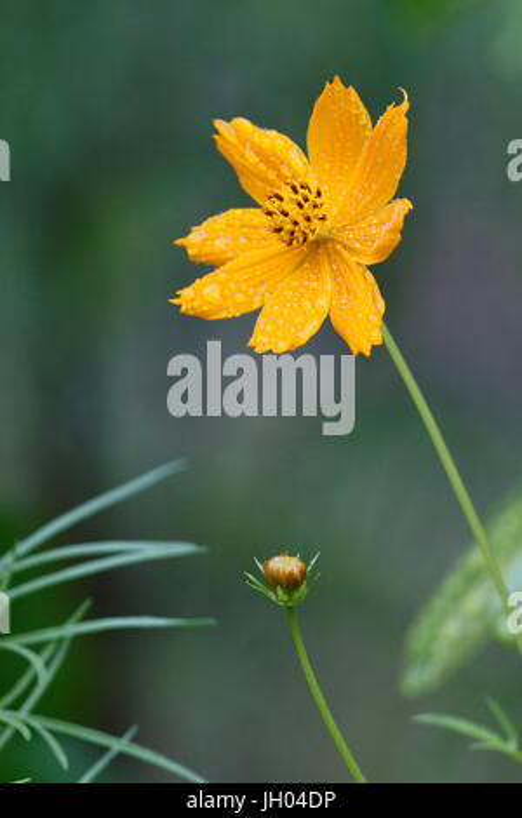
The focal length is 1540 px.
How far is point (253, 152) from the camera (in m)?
0.318
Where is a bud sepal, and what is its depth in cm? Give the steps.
Position in the image: (284, 578)
Opposite edges: (247, 582), (319, 575)
Size in the image = √((319 - 247)² + (582 - 575)²) = 72 px
Physical size ≈ 1.4 cm
Depth = focal length × physical size / size in the image = 1540 × 1.4 / 72 = 29.9 cm
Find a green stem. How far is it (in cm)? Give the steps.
Position in the image: (322, 700)
Opposite edges: (287, 608), (357, 782)
Size in the image = √((357 - 287)² + (782 - 608)²) = 188 px
Physical size ≈ 3.6 cm
Depth = focal length × physical size / size in the image = 1540 × 3.6 / 188 = 29.5 cm
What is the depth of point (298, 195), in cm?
32.2
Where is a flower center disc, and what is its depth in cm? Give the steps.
Position in the image: (296, 213)
Opposite edges: (294, 181), (298, 246)
Size in the image = √((298 - 294)² + (246 - 181)²) = 65 px
Physical size ≈ 1.3 cm
Depth = focal length × physical size / size in the image = 1540 × 1.3 / 65 = 30.8 cm
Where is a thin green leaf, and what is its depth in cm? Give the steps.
Position in the image: (103, 566)
Opposite edges: (9, 592), (202, 549)
Size in the image = √((202 - 9)² + (592 - 549)²) = 198 px
Physical size ≈ 4.9 cm
Depth = focal length × physical size / size in the image = 1540 × 4.9 / 198 = 38.1 cm
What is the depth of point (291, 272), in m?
0.319
